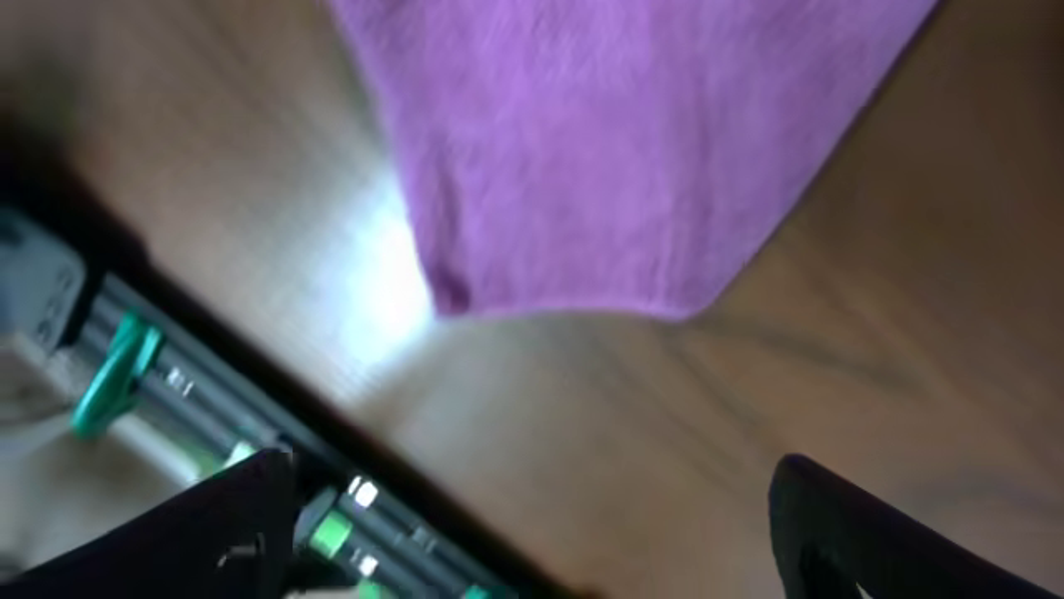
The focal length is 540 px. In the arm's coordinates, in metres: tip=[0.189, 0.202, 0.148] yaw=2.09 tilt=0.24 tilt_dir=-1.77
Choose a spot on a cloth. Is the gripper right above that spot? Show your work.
Cloth: at (617, 152)
Spot straight below the gripper: (594, 281)
Error right in the picture ≈ 0.008 m
Error up in the picture ≈ 0.058 m
Picture right, in the arm's axes = (cos(yaw), sin(yaw)) = (cos(2.09), sin(2.09)) = (-0.496, 0.868)
Picture up, in the arm's axes = (-sin(yaw), cos(yaw)) = (-0.868, -0.496)
Move = error right · picture right + error up · picture up = 0.008 · (-0.496, 0.868) + 0.058 · (-0.868, -0.496) = (-0.054, -0.022) m
New position = tip + move = (0.189, 0.202) + (-0.054, -0.022) = (0.135, 0.180) m
Length of the move = √((-0.054)² + (-0.022)²) = 0.058 m
Lined up (within 0.02 m)? 0.058 ≥ 0.02, so no
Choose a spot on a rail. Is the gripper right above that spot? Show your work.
Rail: at (183, 401)
Spot straight below the gripper: (594, 281)
Error right in the picture ≈ -0.225 m
Error up in the picture ≈ -0.078 m
Picture right, in the arm's axes = (cos(yaw), sin(yaw)) = (cos(2.09), sin(2.09)) = (-0.496, 0.868)
Picture up, in the arm's axes = (-sin(yaw), cos(yaw)) = (-0.868, -0.496)
Move = error right · picture right + error up · picture up = -0.225 · (-0.496, 0.868) + (-0.078) · (-0.868, -0.496) = (0.179, -0.157) m
New position = tip + move = (0.189, 0.202) + (0.179, -0.157) = (0.368, 0.045) m
Length of the move = √(0.179² + (-0.157)²) = 0.238 m
Lined up (within 0.02 m)? 0.238 ≥ 0.02, so no
